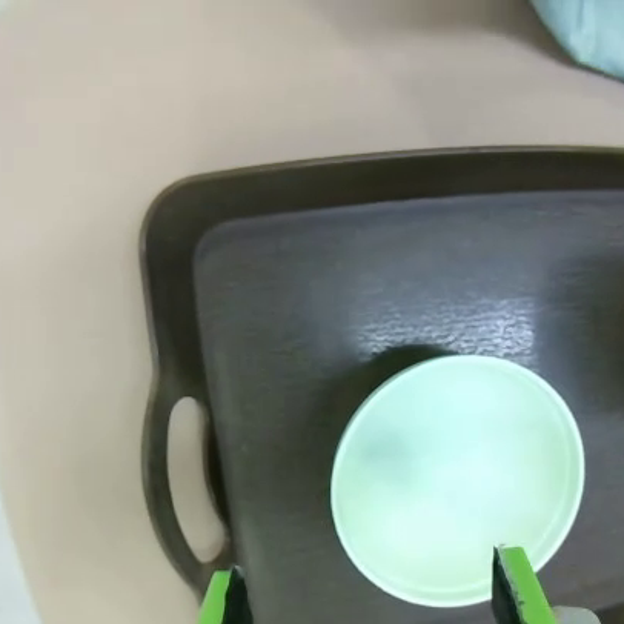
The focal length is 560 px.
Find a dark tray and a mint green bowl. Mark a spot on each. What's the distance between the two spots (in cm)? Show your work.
Dark tray: at (305, 280), depth: about 27.9 cm
Mint green bowl: at (458, 461), depth: about 27.8 cm
Difference across the image: about 12.1 cm
Depth difference = 27.9 - 27.8 = 0.1 cm
Distance = sqrt(difference across the image^2 + depth difference^2) = sqrt(12.1^2 + 0.1^2) = 12.1 cm
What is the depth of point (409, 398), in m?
0.271
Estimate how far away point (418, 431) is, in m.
0.275
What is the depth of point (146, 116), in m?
0.255
